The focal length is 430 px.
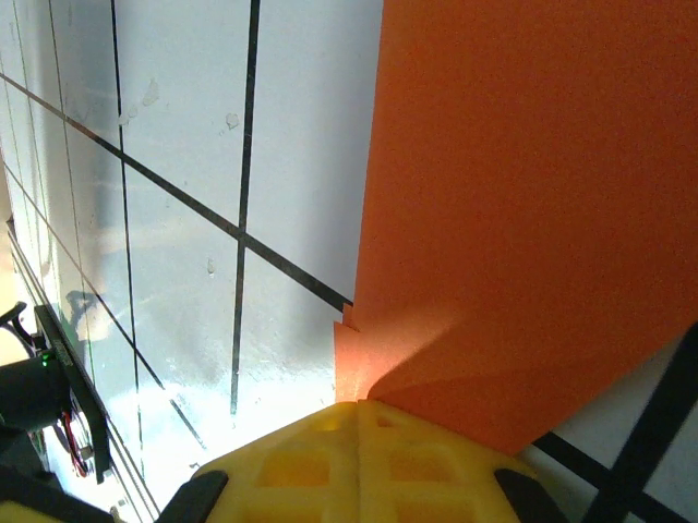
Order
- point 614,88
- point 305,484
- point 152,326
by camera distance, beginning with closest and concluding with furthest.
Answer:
point 614,88 → point 305,484 → point 152,326

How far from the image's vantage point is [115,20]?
0.531ft

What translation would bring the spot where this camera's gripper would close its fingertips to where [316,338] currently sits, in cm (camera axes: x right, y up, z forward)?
(-1.0, 1.7, 1.1)

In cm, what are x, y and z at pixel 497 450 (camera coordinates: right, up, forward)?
(2.4, -3.0, 6.9)

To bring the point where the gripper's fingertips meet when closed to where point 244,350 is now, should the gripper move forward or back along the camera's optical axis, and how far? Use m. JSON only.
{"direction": "forward", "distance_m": 0.040}

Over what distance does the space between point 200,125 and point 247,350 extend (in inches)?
2.71

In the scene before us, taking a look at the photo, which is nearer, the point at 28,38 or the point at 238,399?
the point at 238,399

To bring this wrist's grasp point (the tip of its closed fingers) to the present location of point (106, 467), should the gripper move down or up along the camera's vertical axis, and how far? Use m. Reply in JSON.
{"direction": "down", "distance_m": 0.128}

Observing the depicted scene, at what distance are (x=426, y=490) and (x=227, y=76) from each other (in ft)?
0.34

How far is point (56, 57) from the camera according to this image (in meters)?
0.23

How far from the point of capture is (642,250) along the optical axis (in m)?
0.05

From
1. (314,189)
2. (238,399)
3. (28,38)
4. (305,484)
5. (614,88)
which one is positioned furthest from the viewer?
(28,38)

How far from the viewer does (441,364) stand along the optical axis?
74 mm

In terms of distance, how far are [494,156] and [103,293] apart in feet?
0.84

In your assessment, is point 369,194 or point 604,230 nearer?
point 604,230

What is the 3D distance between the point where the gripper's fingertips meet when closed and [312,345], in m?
0.02

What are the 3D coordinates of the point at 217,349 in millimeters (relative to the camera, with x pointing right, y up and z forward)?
(-45, -29, 148)

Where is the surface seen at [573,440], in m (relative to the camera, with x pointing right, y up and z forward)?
(0.033, -0.026, 0.062)

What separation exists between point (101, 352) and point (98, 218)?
10.5 cm

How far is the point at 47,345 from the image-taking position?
0.42 meters

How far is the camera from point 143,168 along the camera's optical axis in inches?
6.62

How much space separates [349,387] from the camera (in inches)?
3.70

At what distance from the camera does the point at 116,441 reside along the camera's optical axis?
1.012ft

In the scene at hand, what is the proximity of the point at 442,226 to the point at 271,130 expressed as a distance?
53 mm

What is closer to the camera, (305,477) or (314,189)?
(305,477)

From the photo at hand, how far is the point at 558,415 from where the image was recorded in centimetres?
6.2

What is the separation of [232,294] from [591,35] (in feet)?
0.36
